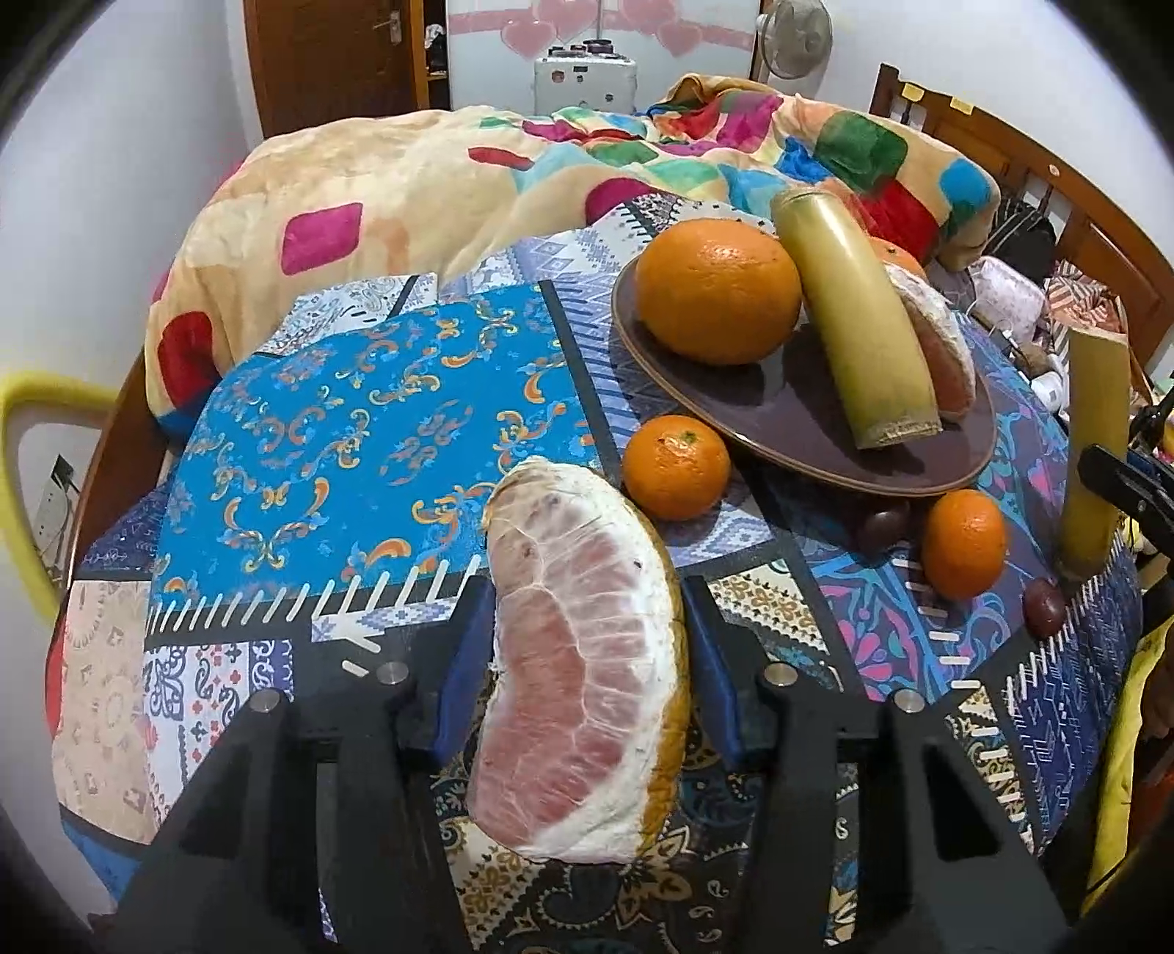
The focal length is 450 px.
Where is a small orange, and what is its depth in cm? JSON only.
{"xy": [674, 461], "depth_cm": 12.6}
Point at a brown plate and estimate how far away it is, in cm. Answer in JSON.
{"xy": [776, 405], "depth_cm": 16.6}
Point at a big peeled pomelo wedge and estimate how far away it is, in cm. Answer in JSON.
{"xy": [580, 750], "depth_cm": 8.5}
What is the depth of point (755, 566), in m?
0.132
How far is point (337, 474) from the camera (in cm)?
15.2
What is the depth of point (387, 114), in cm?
152.4
